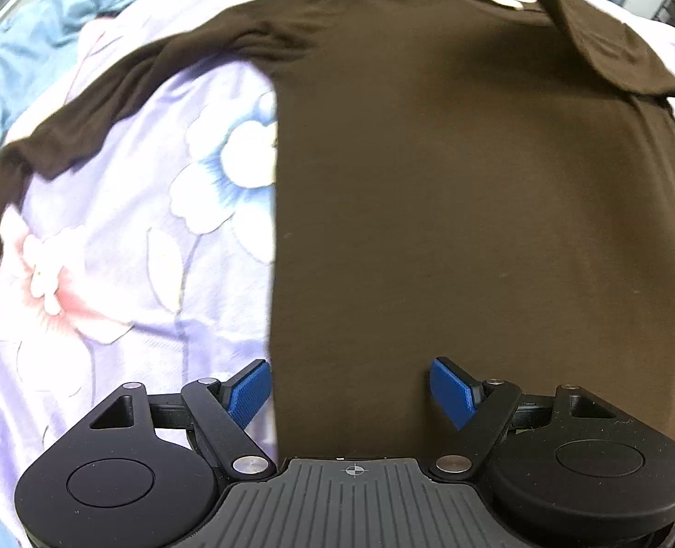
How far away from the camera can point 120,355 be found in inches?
7.24

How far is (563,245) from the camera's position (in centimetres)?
18.4

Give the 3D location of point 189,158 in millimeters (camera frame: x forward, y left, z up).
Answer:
(224, 106, 83)

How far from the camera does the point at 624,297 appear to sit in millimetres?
169

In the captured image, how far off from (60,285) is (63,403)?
3.15 inches

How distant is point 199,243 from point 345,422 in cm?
13.6

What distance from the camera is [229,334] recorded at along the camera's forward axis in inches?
7.28

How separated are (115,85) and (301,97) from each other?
19.9cm

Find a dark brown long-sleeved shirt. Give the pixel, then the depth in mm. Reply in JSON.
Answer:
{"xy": [454, 188], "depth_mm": 199}

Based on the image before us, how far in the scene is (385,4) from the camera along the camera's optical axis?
0.252 meters

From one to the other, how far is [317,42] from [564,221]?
0.229m

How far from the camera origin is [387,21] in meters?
0.244

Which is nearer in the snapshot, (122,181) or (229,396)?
(229,396)

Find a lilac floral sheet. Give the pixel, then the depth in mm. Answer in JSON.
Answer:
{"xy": [121, 253], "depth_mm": 206}

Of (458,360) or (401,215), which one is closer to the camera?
(458,360)

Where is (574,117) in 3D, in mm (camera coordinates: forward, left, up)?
(212, -191, 129)

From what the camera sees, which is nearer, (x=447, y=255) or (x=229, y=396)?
(x=229, y=396)

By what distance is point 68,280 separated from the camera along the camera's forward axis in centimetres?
17.9

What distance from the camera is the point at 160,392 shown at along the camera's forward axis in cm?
17.8
